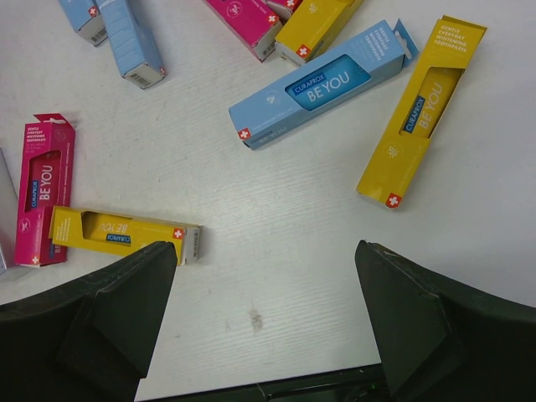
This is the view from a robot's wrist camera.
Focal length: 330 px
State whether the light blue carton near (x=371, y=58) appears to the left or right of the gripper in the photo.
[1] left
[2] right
2
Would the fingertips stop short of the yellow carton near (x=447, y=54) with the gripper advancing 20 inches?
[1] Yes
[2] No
2
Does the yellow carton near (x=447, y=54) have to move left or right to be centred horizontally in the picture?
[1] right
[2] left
2
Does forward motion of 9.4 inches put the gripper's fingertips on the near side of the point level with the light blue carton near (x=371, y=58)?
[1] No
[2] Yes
1
